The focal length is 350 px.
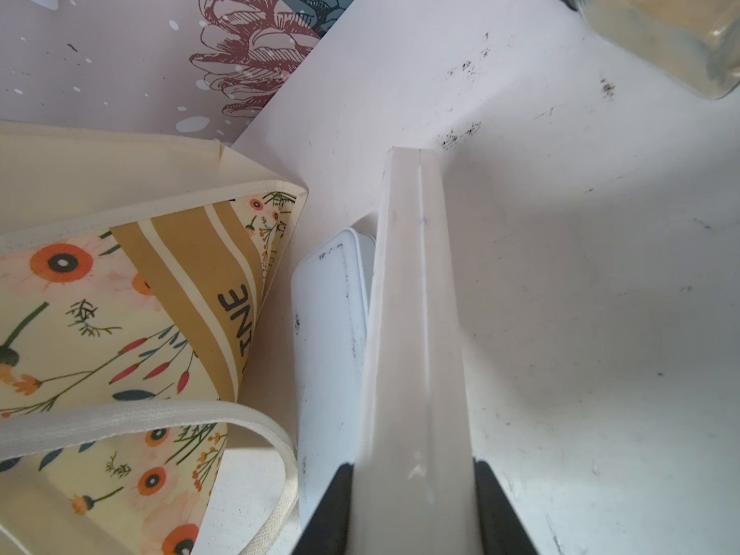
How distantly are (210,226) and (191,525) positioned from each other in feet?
0.677

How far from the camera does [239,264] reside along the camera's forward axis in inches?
12.92

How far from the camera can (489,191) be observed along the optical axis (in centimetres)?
21.9

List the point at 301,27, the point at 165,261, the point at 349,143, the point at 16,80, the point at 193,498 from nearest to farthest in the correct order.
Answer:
the point at 193,498 < the point at 165,261 < the point at 349,143 < the point at 301,27 < the point at 16,80

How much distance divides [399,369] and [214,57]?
584 millimetres

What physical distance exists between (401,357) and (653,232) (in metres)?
0.138

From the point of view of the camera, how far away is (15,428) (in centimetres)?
16.8

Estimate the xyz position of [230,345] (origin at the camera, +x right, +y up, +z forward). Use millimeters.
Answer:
(-109, -51, 295)

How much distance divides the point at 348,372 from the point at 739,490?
0.199 meters

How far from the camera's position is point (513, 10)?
0.234 metres

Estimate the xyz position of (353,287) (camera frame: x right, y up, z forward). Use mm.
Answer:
(-10, -7, 257)

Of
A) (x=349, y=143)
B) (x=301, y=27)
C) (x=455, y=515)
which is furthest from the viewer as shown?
(x=301, y=27)

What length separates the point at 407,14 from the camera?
326mm

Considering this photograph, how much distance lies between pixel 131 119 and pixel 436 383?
0.734m

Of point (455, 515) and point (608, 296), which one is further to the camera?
point (608, 296)

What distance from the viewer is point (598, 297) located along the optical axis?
0.159 meters

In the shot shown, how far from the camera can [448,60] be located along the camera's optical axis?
0.272m

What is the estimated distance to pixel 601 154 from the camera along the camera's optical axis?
0.171 meters

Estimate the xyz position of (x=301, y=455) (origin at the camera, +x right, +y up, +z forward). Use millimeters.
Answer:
(-48, -121, 261)

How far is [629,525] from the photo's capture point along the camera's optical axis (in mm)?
134

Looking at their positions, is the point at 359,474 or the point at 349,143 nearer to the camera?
the point at 359,474

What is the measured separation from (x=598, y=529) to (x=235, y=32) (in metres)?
0.612

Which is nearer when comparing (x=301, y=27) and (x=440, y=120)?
(x=440, y=120)
